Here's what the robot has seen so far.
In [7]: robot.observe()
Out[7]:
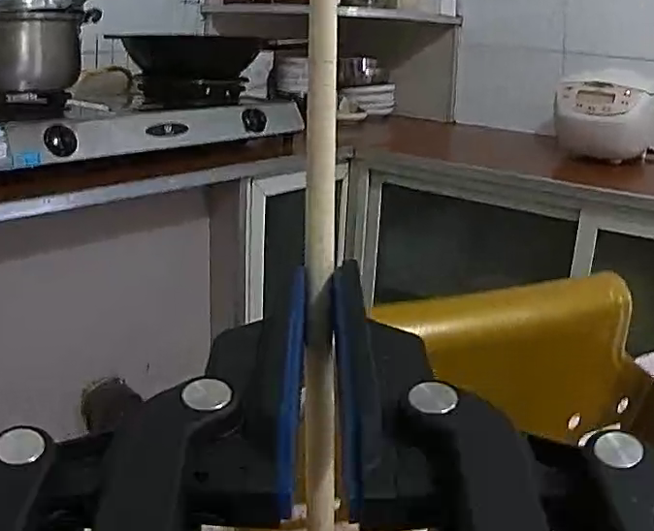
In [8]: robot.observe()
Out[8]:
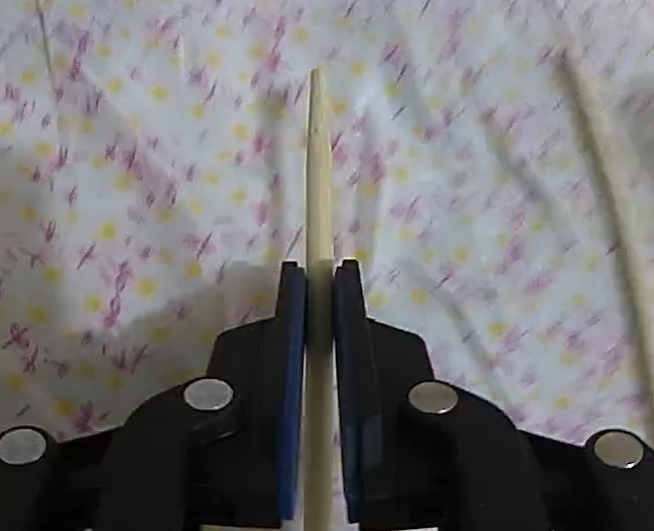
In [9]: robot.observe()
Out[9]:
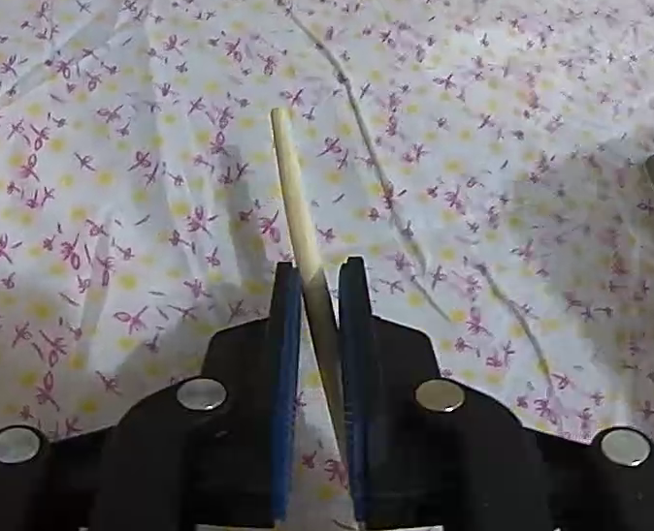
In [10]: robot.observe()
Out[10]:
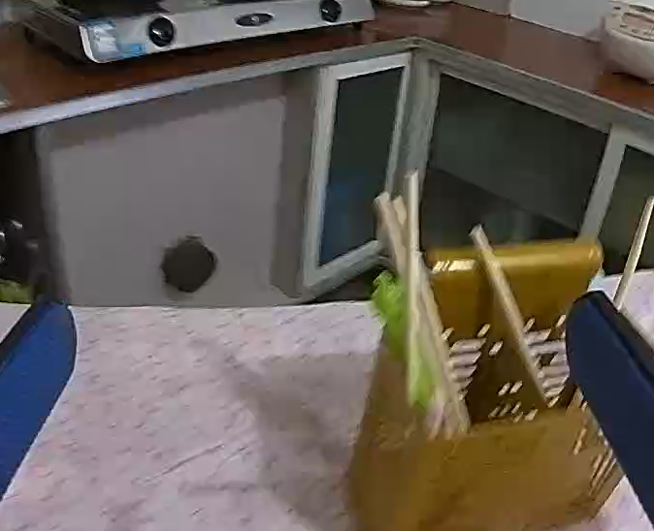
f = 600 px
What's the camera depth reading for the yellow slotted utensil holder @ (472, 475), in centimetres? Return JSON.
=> {"estimate_cm": 27.1}
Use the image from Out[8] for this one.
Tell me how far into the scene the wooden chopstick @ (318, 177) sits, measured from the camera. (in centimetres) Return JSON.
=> {"estimate_cm": 13.6}
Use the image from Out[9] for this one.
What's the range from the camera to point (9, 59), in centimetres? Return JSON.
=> {"estimate_cm": 16.7}
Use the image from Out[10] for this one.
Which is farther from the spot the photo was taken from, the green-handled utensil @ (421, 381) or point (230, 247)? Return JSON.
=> {"estimate": "point (230, 247)"}
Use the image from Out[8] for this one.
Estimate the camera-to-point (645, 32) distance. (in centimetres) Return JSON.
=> {"estimate_cm": 18.5}
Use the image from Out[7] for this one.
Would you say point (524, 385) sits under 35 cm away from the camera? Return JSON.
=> {"estimate": true}
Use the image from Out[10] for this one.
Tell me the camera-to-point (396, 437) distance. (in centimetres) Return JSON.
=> {"estimate_cm": 28.4}
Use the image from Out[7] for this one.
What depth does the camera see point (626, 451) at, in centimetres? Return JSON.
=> {"estimate_cm": 7.3}
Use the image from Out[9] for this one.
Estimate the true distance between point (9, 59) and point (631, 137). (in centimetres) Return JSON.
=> {"estimate_cm": 21.9}
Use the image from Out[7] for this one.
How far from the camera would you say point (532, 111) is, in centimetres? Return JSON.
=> {"estimate_cm": 157.0}
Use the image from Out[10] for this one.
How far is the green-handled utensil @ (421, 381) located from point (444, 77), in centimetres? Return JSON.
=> {"estimate_cm": 120.3}
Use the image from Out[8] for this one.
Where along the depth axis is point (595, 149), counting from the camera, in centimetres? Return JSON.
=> {"estimate_cm": 16.4}
